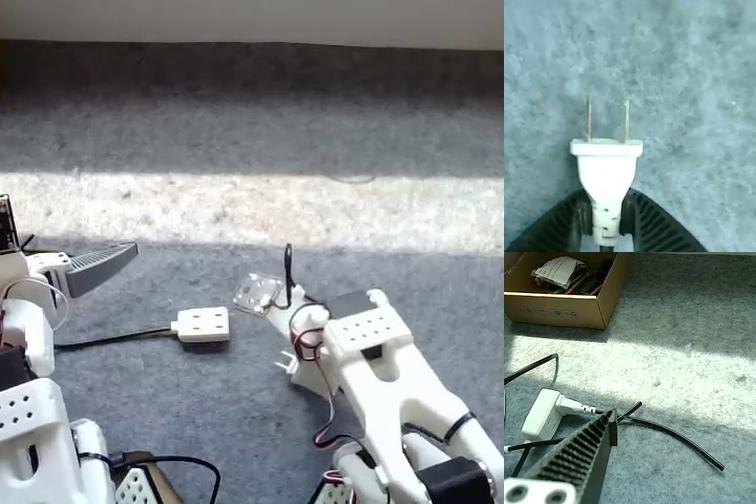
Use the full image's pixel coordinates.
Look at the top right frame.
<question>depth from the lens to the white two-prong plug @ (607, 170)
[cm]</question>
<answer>10.3 cm.</answer>
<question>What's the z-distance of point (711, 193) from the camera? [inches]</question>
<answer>4.8 in.</answer>
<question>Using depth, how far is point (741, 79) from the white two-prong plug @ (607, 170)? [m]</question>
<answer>0.055 m.</answer>
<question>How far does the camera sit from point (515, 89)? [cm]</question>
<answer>10.8 cm.</answer>
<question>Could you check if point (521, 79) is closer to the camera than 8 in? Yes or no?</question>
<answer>Yes.</answer>
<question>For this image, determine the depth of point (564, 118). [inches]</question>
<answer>4.4 in.</answer>
